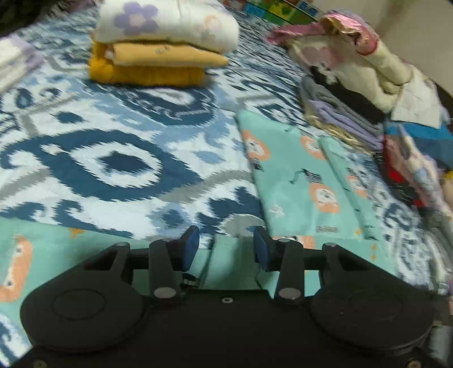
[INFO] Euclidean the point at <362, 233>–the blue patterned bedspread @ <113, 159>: 34.1 centimeters
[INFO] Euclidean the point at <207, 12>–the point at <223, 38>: 4.8 centimeters
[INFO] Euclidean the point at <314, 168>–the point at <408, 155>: 32.1 centimeters
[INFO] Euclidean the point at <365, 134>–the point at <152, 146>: 49.6 centimeters
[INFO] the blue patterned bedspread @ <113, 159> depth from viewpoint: 18.2 centimeters
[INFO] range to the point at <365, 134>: 44.4 centimeters
